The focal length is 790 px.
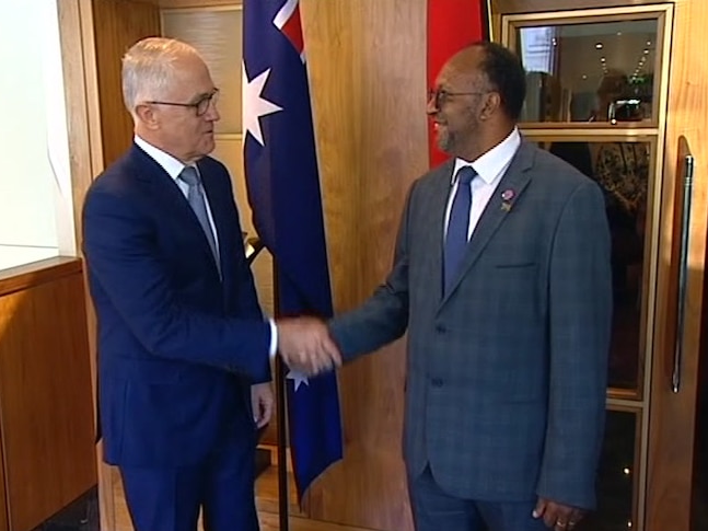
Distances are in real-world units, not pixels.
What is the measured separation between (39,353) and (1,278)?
0.28 metres

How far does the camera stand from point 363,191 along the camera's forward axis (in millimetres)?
2500

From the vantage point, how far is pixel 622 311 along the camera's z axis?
2.37m

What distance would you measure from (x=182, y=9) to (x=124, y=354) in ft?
4.96

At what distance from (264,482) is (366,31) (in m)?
1.62

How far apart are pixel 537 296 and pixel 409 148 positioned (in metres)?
1.00

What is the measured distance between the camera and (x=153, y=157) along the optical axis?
175 cm

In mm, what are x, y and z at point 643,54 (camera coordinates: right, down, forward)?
(813, -592, 2208)

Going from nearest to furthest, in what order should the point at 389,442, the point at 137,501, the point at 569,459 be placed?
the point at 569,459
the point at 137,501
the point at 389,442

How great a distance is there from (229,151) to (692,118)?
1.57 meters

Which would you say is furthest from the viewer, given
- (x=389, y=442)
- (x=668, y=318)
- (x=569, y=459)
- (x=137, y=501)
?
(x=389, y=442)

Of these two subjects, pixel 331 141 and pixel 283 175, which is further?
pixel 331 141

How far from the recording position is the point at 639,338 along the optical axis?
2.37m

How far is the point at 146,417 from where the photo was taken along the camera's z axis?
68.8 inches

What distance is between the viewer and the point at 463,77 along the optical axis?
1593 millimetres

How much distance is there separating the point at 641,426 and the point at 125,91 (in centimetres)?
177

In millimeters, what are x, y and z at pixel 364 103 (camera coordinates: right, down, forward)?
(34, -504, 2445)

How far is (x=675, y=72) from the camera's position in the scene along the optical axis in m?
2.13

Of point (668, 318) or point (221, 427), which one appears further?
point (668, 318)

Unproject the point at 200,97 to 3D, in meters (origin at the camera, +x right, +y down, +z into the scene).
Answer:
(-0.34, -0.37, 1.74)

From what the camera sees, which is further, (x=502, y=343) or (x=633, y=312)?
(x=633, y=312)

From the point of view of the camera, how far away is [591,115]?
2307 mm

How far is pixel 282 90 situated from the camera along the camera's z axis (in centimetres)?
207
